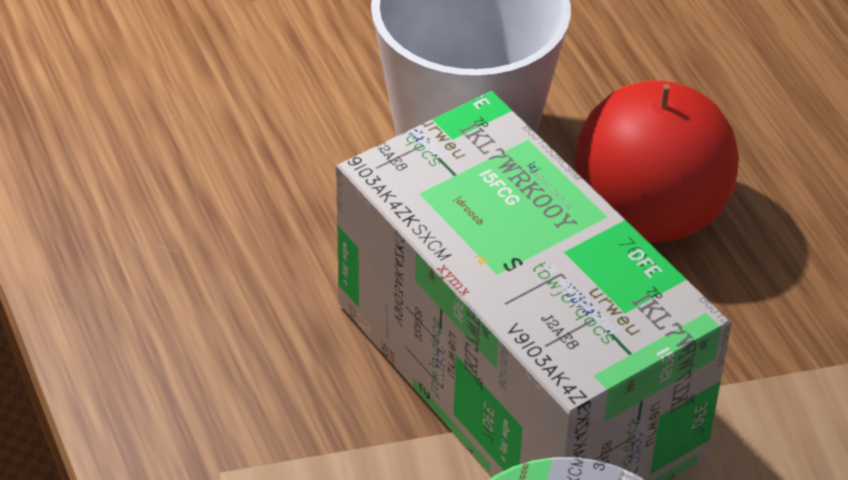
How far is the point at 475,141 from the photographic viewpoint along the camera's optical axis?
2.511 feet

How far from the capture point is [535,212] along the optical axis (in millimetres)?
743

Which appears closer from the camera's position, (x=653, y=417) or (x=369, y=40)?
(x=653, y=417)

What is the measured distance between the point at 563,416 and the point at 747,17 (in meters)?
0.293

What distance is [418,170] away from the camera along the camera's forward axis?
75.5cm

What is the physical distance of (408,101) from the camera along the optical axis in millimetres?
816

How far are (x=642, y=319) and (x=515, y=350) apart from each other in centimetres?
4.4

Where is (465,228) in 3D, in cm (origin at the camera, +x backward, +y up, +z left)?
(-73.7, 0.4, -1.4)

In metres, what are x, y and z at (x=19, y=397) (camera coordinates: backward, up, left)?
(-1.655, -0.119, 0.305)

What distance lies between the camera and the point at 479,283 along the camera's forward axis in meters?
0.721

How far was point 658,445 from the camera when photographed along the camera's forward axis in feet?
2.418

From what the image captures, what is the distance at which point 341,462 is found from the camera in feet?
2.502

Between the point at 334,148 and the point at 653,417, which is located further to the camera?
the point at 334,148

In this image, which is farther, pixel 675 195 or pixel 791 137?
pixel 791 137

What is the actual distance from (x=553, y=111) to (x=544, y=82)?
70 mm

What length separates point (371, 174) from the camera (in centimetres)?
75.4

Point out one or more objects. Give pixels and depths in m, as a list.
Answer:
- cup (468, 47): 0.865 m

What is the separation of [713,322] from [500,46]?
0.192 meters
